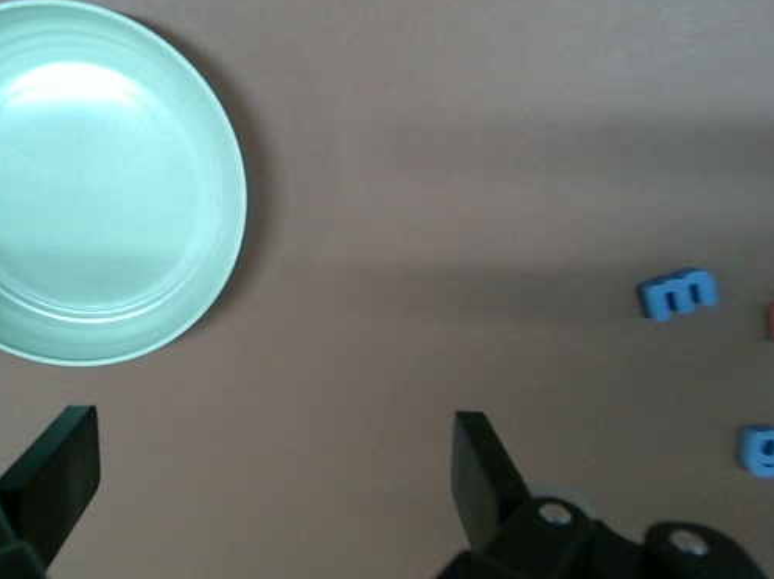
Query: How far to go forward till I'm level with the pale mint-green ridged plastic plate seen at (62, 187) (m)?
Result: 0.184 m
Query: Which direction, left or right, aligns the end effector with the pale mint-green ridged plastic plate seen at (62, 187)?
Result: left
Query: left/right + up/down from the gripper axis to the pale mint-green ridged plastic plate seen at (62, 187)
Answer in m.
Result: left: 0.133 m, then up: 0.061 m
